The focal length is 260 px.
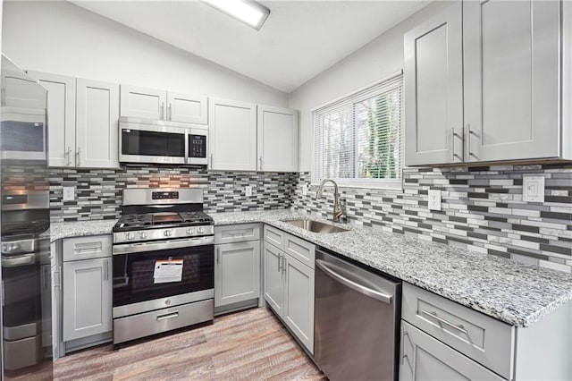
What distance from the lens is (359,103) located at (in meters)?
2.34

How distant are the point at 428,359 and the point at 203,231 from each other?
1830mm

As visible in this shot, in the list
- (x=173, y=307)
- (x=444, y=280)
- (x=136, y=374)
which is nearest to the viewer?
(x=444, y=280)

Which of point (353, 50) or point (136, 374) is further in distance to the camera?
point (353, 50)

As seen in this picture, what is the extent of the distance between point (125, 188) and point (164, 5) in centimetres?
166

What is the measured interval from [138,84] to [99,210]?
1.30 metres

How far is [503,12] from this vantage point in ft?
3.43

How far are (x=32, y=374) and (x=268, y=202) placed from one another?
241cm

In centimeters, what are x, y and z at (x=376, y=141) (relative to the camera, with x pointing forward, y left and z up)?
(219, -77, 41)

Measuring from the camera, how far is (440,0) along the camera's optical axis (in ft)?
5.20

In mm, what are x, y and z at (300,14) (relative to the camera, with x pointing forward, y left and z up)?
(1931, -110, 1309)

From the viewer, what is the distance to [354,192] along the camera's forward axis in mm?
2314

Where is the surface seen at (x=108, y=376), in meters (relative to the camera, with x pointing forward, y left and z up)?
(1.75, 1.20, -1.25)

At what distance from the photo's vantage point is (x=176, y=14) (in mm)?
2219

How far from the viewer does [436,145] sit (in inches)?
52.2

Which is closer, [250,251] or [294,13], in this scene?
[294,13]

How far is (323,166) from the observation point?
2.86 metres

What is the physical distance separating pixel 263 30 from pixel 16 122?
181 cm

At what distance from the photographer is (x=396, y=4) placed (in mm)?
1704

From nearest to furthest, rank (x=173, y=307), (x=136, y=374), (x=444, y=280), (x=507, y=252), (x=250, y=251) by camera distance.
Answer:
(x=444, y=280)
(x=507, y=252)
(x=136, y=374)
(x=173, y=307)
(x=250, y=251)

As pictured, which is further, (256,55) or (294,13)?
(256,55)

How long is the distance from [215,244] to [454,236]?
189 cm

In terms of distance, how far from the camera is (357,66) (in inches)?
89.1
